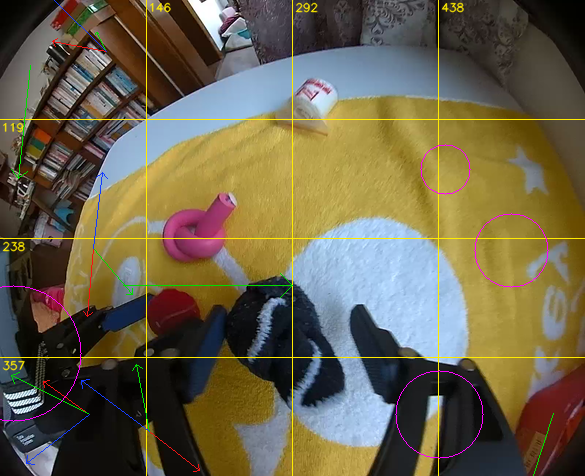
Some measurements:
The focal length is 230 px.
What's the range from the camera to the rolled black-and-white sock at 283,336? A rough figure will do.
9 centimeters
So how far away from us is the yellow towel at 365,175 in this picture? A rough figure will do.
16 centimeters
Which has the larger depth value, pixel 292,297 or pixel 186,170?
pixel 186,170
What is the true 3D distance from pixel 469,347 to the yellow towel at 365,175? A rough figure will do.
14 centimeters
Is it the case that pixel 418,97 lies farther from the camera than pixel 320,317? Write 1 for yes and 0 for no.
1
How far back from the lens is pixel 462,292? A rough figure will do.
11 centimeters
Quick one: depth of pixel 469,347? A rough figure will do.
10 centimeters
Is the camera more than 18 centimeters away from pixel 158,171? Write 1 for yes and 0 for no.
1
